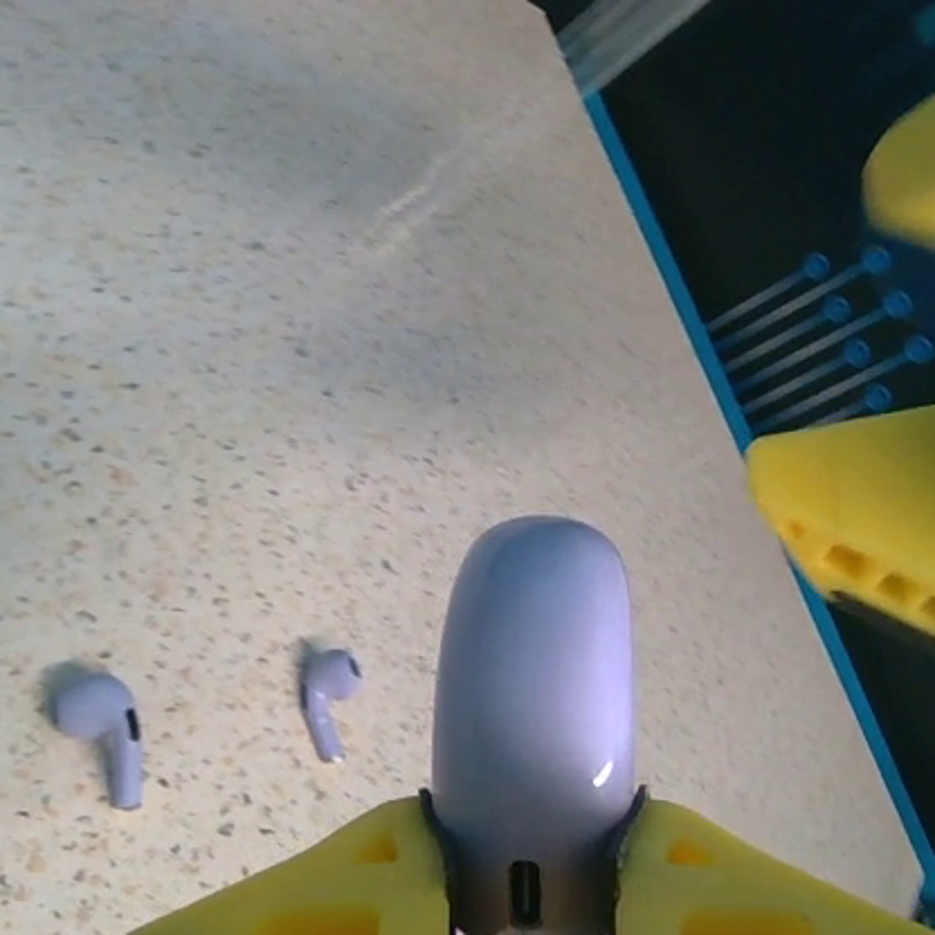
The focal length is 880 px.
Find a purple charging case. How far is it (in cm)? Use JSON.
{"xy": [531, 652], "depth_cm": 8.1}
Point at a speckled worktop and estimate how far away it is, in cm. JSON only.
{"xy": [73, 270], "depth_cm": 25.6}
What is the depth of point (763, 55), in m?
0.66
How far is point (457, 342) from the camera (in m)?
0.40
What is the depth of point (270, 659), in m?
0.26
